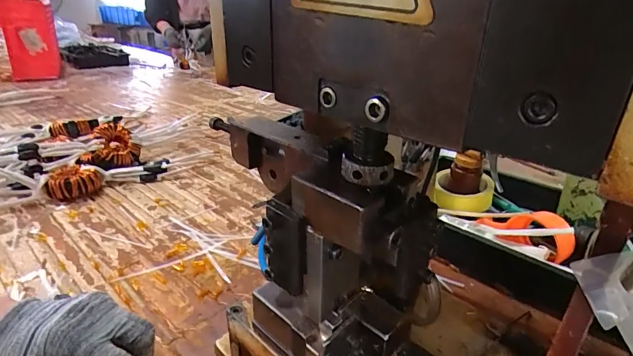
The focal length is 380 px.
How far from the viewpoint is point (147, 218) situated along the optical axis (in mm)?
633

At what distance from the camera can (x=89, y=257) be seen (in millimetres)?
533

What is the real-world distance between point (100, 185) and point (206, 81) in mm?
805

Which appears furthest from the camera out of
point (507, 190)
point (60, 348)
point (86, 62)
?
point (86, 62)

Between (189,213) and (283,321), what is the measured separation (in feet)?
1.359

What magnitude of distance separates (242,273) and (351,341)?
26.2 cm

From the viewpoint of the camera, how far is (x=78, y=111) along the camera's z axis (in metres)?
1.119

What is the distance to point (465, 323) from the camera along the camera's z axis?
16.64 inches

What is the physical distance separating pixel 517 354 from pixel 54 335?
40.9 centimetres

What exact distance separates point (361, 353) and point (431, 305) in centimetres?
11.1

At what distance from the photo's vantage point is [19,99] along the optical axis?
3.749ft

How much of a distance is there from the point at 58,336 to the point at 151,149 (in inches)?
26.17

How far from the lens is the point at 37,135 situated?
0.831m

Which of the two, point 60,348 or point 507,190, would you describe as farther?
point 507,190

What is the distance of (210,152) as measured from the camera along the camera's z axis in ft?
2.826

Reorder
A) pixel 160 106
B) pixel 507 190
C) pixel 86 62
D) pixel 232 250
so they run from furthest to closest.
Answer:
pixel 86 62
pixel 160 106
pixel 507 190
pixel 232 250

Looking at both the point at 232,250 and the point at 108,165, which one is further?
the point at 108,165

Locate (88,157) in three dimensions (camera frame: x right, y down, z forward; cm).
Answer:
(-44.8, -4.0, 73.9)

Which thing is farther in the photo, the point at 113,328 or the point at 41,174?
the point at 41,174

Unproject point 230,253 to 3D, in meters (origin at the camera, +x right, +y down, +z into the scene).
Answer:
(-0.126, 0.110, 0.551)

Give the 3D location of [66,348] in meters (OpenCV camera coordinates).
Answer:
(-0.174, 0.119, 0.262)

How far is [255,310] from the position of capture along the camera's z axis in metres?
0.312

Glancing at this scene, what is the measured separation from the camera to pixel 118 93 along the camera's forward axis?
4.390 feet
